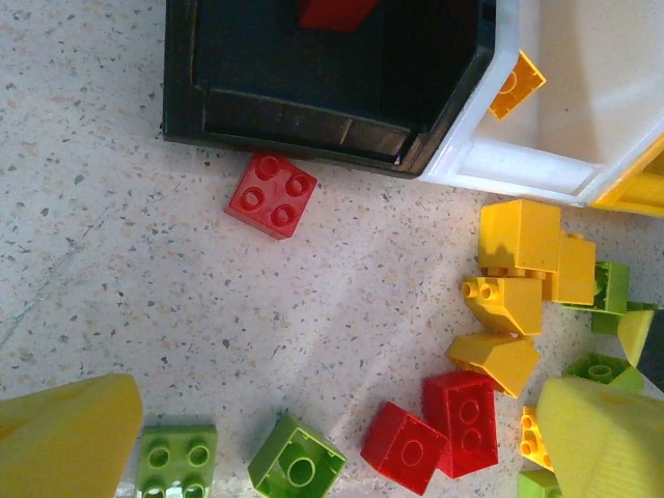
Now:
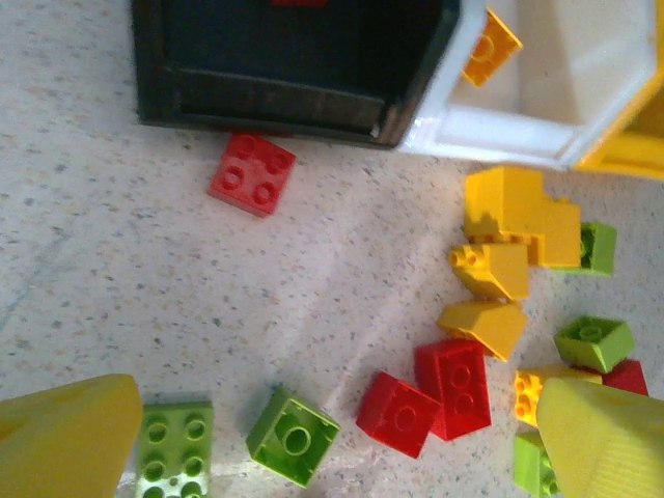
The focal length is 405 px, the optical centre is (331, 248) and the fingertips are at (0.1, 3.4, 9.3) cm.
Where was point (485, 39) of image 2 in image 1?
[511, 74]
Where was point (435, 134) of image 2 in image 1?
[457, 165]
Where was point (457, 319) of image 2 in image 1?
[467, 352]
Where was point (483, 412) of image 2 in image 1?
[491, 449]
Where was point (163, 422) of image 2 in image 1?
[165, 446]
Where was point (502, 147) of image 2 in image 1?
[521, 181]
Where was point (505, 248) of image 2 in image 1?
[520, 282]
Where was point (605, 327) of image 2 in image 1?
[614, 366]
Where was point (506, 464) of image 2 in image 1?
out of view
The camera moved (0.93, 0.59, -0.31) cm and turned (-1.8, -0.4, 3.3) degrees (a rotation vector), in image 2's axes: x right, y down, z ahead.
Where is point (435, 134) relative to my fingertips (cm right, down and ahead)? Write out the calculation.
In image 1: (457, 165)
Lens distortion: small
Without the rotation = (457, 165) rotated by (1.8, 0.4, -3.3) degrees = (456, 144)
Disparity in x = 456 − 435 = 21 px
Pixels from centre = 456 − 331 = 125 px
Depth = (focal length × move right − pixels from centre × move ahead) / disparity = (405 × 0.93 − 125 × (-0.31)) / 21 = (376.65 − (-38.75)) / 21 = 415.4 / 21 = 19.8 cm
Right of the camera = (x − centre x) × depth / focal length = (435 − 331) × 19.8 / 405 = 5.1 cm
Down from the camera = (y − centre y) × depth / focal length = (134 − 248) × 19.8 / 405 = -5.6 cm
From the fingertips = (right, down, depth) − fingertips = (5.1, -5.6, 19.8) − (0.1, 3.4, 9.3) = (5.0, -9.0, 10.5) cm
Would closing now pinch that exact spot? no
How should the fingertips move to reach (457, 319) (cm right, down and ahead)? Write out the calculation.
In image 1: (467, 352)
Lens distortion: small
Without the rotation = (467, 352) rotated by (1.8, 0.4, -3.3) degrees = (475, 331)
Disparity in x = 475 − 457 = 18 px
Pixels from centre = 475 − 331 = 144 px
Depth = (focal length × move right − pixels from centre × move ahead) / disparity = (405 × 0.93 − 144 × (-0.31)) / 18 = (376.65 − (-44.64)) / 18 = 421.29 / 18 = 23.4 cm
Right of the camera = (x − centre x) × depth / focal length = (457 − 331) × 23.4 / 405 = 7.3 cm
Down from the camera = (y − centre y) × depth / focal length = (319 − 248) × 23.4 / 405 = 4.1 cm
From the fingertips = (right, down, depth) − fingertips = (7.3, 4.1, 23.4) − (0.1, 3.4, 9.3) = (7.2, 0.7, 14.1) cm
Would closing now pinch that exact spot? no
